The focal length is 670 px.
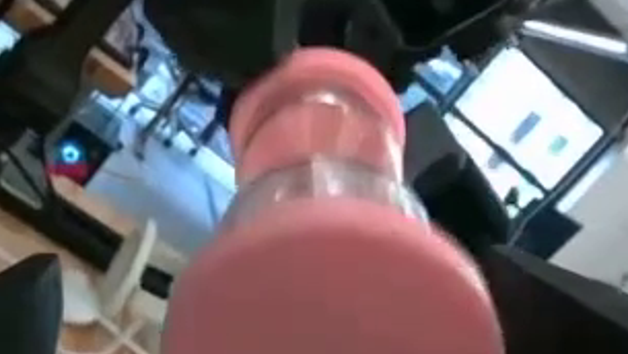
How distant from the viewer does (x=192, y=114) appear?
4.460 meters

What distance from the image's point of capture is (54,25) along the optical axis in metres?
0.623

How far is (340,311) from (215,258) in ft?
0.050

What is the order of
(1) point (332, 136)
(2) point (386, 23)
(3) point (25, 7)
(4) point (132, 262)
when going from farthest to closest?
1. (3) point (25, 7)
2. (4) point (132, 262)
3. (2) point (386, 23)
4. (1) point (332, 136)

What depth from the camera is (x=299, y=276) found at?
2.90 inches

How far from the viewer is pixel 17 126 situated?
65.3 centimetres

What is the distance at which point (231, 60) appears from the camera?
0.187 metres

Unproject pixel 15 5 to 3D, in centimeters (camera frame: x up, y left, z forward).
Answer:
(40.6, 70.3, 149.8)

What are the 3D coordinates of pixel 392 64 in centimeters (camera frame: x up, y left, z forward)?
(4.1, -2.7, 24.8)

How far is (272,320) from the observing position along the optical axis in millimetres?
75

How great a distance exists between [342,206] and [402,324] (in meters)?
0.015

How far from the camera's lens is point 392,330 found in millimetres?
77

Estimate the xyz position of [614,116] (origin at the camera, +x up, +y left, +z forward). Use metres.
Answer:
(0.442, -2.152, 5.162)

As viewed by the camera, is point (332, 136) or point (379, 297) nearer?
point (379, 297)

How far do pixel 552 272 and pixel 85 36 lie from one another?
1.974ft

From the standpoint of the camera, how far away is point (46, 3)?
156.3cm

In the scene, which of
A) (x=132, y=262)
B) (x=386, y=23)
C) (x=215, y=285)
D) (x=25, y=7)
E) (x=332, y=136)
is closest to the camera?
(x=215, y=285)

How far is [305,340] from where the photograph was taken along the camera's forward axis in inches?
3.01

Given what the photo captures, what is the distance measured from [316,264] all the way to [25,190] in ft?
2.189

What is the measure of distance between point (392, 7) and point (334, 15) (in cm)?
2.1

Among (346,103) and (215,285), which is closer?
(215,285)
